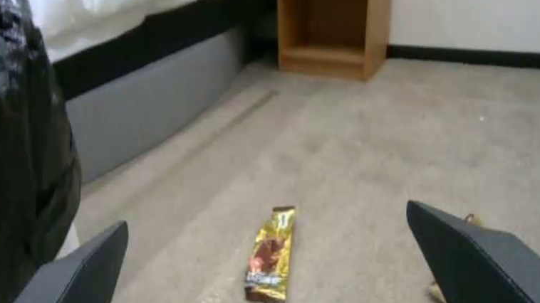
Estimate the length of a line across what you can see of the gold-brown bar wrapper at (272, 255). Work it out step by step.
True span: about 6.9 cm
Opposite edges: (252, 253), (290, 257)
Apparent span = sqrt((290 - 252)^2 + (257 - 253)^2) = 38 px
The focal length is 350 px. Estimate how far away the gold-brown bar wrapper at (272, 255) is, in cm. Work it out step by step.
Distance from the camera = focal length * true span / apparent span = 350 * 6.9 / 38 = 63.6 cm
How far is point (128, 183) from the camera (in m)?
0.942
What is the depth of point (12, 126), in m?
0.291
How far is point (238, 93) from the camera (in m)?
1.402
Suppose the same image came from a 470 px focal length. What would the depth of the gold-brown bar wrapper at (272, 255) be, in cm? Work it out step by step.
Distance from the camera = focal length * true span / apparent span = 470 * 6.9 / 38 = 85.3 cm
